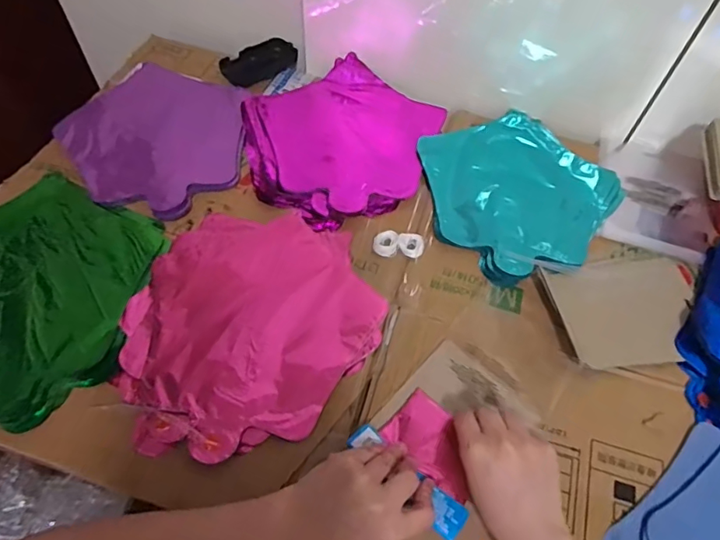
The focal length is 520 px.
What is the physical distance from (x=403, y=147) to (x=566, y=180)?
0.664 ft

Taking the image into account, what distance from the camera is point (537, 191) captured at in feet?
2.019

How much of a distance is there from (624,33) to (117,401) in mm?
689

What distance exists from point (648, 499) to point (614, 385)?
0.331 feet

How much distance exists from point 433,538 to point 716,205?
523mm

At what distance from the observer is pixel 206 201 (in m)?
0.591

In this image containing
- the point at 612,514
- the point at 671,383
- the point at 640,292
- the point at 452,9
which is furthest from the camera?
the point at 452,9

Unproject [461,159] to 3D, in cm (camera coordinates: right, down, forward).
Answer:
(12.5, -13.6, 63.6)

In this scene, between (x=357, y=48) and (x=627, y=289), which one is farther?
(x=357, y=48)

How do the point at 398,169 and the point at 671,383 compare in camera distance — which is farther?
the point at 398,169

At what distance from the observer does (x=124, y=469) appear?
446 millimetres

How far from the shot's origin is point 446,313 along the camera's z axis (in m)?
0.529

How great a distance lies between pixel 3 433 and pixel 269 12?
615 millimetres

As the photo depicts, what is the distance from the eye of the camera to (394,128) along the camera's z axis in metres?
0.671

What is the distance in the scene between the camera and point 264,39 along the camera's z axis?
75.9cm

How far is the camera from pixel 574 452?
1.544 ft

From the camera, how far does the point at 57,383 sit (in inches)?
18.51

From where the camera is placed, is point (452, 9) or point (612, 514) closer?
point (612, 514)

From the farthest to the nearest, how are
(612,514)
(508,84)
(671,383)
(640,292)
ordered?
1. (508,84)
2. (640,292)
3. (671,383)
4. (612,514)

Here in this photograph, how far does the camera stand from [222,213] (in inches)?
23.10

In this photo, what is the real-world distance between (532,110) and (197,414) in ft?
1.875

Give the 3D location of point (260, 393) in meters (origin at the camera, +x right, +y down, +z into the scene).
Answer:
(-0.091, 0.113, 0.472)

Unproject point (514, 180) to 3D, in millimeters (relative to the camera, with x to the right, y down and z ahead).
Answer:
(187, -109, 625)
